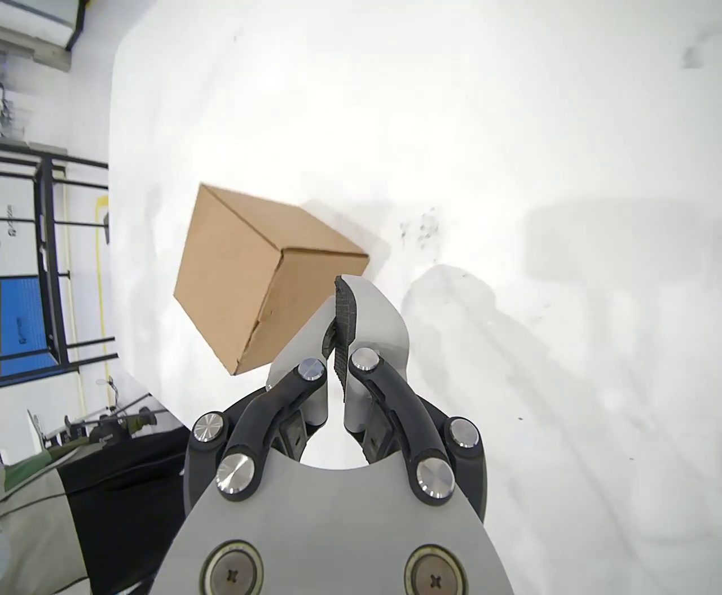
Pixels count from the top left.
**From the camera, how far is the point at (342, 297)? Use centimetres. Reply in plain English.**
The camera is 11.0 cm from the point at (342, 297).

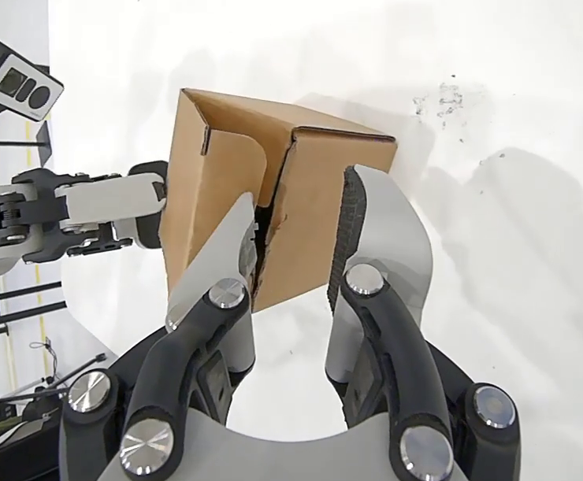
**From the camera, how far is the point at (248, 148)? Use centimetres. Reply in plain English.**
The camera is 12.8 cm from the point at (248, 148).

